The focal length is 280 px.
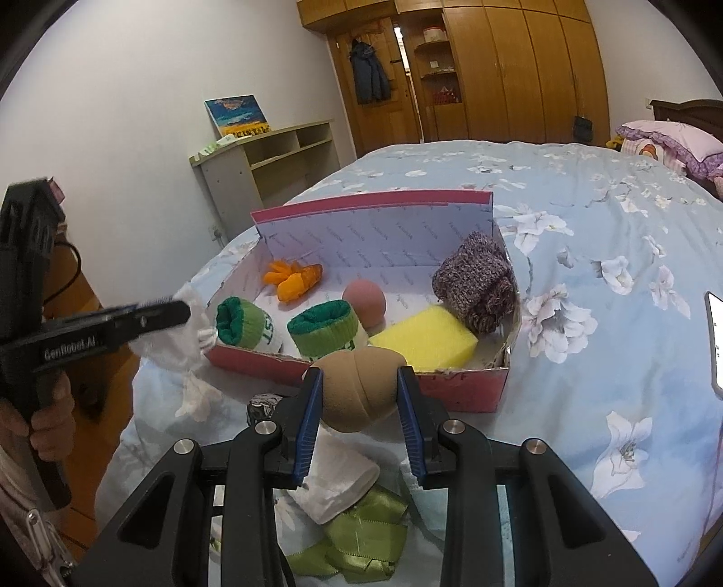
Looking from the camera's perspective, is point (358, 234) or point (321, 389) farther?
point (358, 234)

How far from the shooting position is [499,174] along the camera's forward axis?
55.4cm

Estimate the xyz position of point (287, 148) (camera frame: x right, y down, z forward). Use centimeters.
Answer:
(-49.4, -103.0, 160.7)

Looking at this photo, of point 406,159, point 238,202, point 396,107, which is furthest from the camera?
point 396,107

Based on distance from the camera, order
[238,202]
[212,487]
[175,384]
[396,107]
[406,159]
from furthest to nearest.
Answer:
[396,107] → [238,202] → [406,159] → [175,384] → [212,487]

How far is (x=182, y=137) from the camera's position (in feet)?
3.729

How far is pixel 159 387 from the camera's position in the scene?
0.258m

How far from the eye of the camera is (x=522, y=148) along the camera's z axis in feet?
2.897

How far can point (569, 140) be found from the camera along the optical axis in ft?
6.002

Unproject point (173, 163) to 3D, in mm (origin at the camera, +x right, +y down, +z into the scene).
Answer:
(-1041, -774, 1134)

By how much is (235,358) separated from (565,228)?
1.431ft

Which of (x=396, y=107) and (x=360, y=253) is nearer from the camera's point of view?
(x=360, y=253)

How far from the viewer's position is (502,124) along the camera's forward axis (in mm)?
2057

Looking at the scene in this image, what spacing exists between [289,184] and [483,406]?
2.263 m

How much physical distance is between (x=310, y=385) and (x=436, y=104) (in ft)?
11.094

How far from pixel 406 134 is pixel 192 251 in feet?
8.802

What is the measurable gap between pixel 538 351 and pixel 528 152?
0.988 meters

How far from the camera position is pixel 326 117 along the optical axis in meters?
2.548

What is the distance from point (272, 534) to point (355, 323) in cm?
17.0

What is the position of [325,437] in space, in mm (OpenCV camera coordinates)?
(-23, 84, 160)

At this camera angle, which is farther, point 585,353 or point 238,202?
point 238,202

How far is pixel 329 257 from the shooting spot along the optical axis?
0.334 m

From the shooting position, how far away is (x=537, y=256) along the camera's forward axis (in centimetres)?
26.1
